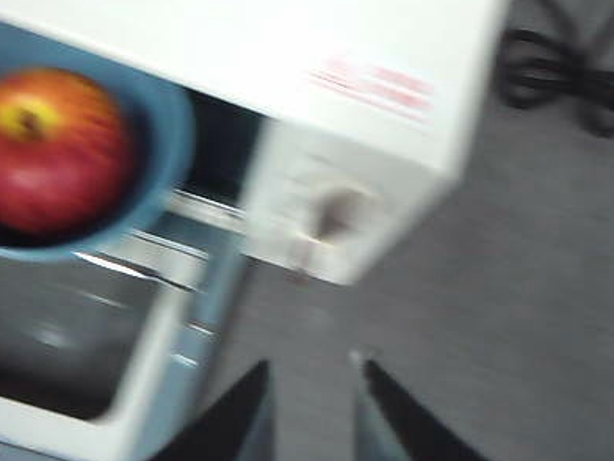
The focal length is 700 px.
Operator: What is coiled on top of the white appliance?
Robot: Nothing is coiled on top of the white appliance; the black cord is coiled on the grey surface beside it.
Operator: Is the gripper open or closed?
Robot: The gripper is open, with a gap between its two fingers.
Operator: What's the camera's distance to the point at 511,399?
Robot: 457 millimetres.
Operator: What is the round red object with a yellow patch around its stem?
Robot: An apple
